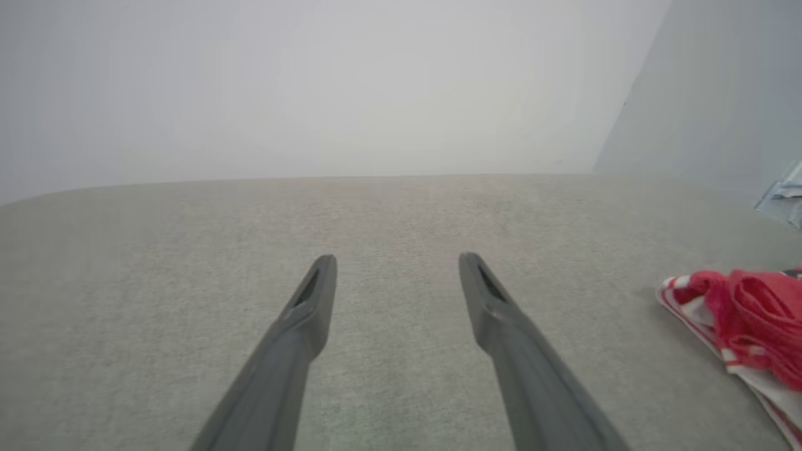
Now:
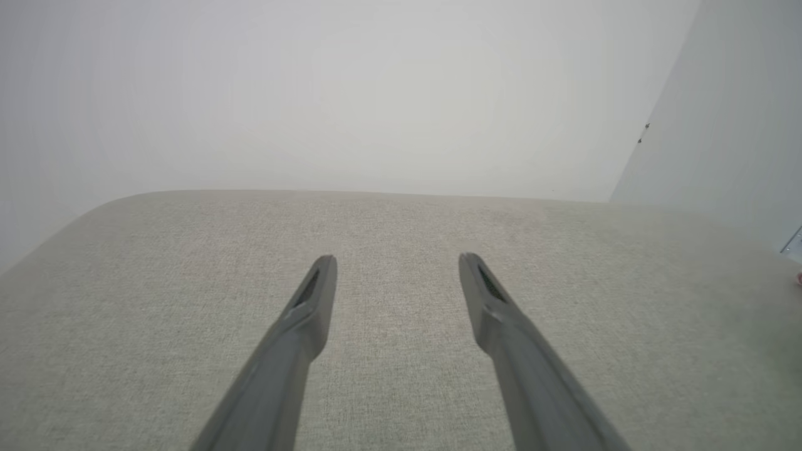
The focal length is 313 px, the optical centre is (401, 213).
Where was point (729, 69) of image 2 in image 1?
[723, 21]
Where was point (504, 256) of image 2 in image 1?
[496, 256]
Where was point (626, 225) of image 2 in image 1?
[626, 203]
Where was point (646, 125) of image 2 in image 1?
[631, 87]
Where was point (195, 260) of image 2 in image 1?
[62, 299]
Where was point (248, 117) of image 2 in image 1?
[162, 88]
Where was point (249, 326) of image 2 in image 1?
[127, 410]
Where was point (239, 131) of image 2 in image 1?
[153, 106]
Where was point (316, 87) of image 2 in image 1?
[247, 45]
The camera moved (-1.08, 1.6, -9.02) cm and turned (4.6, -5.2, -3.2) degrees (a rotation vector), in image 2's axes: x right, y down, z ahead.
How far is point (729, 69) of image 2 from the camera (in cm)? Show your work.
Same point in image 1: (723, 21)
Lens distortion: too large to triangulate
Estimated depth ≈ 57.9 cm
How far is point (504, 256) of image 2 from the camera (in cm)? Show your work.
Same point in image 1: (496, 256)
Lens distortion: small
Corrected for the turn = (496, 256) rotated by (-4.6, 5.2, 3.2) degrees = (526, 290)
Parallax in y = 290 - 256 = 34 px
Pixels from centre = 290 - 213 = 77 px
Depth = (focal length · move down - pixels from centre · move ahead) / parallax = (313 · 1.6 - 77 · (-9.02)) / 34 = (500.8 - (-694.54)) / 34 = 1195.34 / 34 = 35.2 cm
